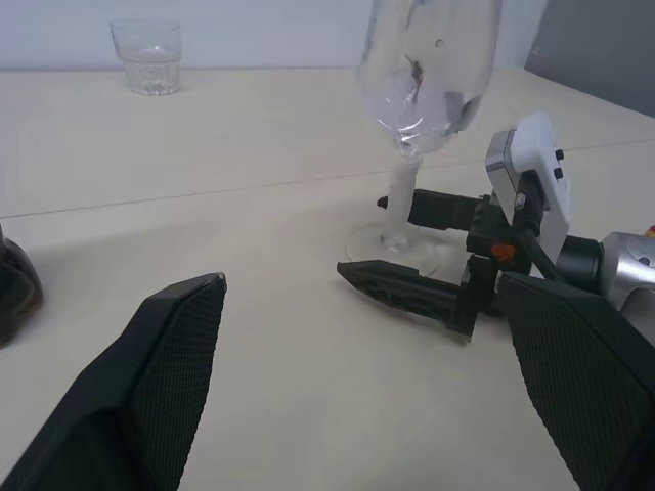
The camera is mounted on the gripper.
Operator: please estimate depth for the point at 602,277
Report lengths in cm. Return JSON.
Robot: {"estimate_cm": 22.8}
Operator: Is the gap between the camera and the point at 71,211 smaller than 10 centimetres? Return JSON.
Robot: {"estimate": false}
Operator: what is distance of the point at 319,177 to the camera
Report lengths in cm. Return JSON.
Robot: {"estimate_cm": 39.1}
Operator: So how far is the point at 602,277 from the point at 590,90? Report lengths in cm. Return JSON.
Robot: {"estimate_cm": 71.0}
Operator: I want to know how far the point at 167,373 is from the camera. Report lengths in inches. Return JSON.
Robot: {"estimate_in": 2.6}
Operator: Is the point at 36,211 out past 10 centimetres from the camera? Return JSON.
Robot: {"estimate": true}
